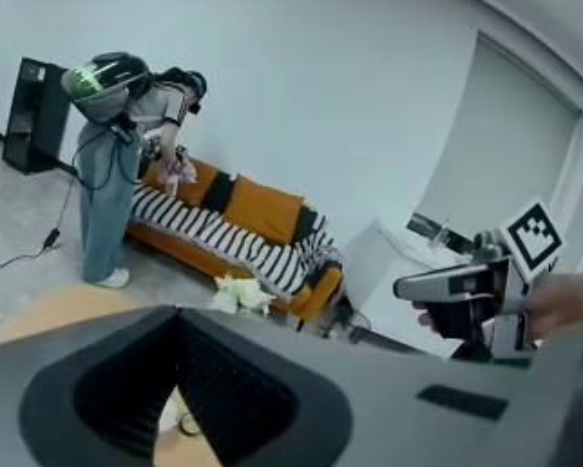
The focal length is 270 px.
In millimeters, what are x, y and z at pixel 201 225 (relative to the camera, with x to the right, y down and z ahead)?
(-561, -43, 1710)

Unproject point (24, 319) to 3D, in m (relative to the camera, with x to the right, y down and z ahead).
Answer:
(-0.651, 0.272, 0.486)

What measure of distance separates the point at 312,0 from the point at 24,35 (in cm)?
284.6

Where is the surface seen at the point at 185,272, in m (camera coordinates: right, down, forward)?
(-0.699, 0.287, 1.802)

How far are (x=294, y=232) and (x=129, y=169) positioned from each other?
1.317m

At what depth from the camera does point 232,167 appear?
2.081 m

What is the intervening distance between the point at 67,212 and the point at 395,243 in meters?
2.348

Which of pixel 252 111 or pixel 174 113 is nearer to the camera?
pixel 174 113

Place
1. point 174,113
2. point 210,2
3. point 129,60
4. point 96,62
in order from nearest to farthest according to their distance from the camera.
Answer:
1. point 96,62
2. point 129,60
3. point 174,113
4. point 210,2

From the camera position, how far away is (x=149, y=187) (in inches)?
71.52

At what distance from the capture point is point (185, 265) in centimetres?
186.7

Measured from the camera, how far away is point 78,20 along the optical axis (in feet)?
4.818

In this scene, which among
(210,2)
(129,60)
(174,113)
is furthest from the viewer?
(210,2)

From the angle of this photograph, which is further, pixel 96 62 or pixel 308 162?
pixel 308 162

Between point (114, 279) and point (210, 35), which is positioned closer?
point (114, 279)

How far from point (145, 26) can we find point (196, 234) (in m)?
1.780

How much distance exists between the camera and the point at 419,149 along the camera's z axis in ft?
7.013

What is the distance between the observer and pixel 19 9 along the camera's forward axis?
3.764 feet

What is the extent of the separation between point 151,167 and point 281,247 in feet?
3.761

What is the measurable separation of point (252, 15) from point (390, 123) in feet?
4.282

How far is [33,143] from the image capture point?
1524mm

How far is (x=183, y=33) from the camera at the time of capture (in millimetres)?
1668

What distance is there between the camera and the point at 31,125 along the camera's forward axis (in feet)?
4.715
